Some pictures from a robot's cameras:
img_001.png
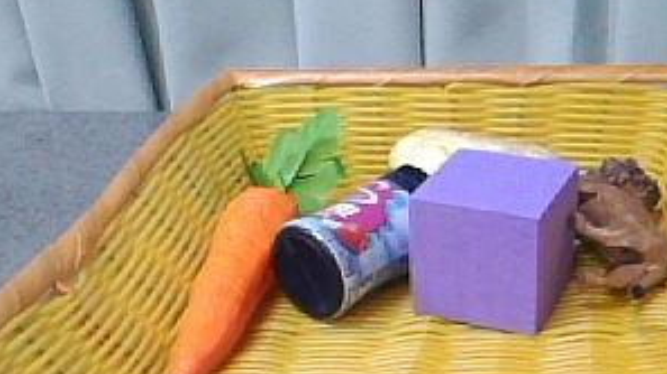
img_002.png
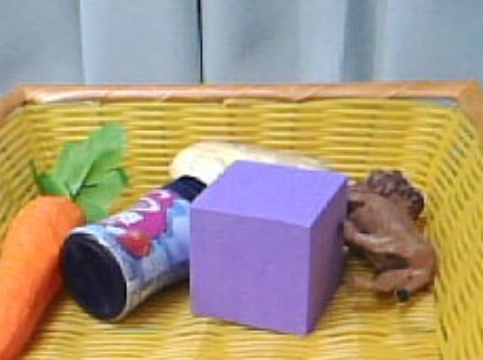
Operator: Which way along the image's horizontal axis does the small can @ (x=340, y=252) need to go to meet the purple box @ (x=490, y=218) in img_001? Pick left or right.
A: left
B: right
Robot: B
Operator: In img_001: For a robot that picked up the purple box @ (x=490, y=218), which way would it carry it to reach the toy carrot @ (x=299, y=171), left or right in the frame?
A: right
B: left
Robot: B
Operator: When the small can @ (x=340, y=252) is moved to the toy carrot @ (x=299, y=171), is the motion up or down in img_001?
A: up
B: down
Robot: A
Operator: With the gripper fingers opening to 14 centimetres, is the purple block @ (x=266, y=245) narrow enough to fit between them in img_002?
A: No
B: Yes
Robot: B
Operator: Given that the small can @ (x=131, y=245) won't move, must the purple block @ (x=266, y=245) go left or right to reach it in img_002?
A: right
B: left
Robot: B
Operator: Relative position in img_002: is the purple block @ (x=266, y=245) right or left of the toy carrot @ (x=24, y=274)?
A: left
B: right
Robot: B
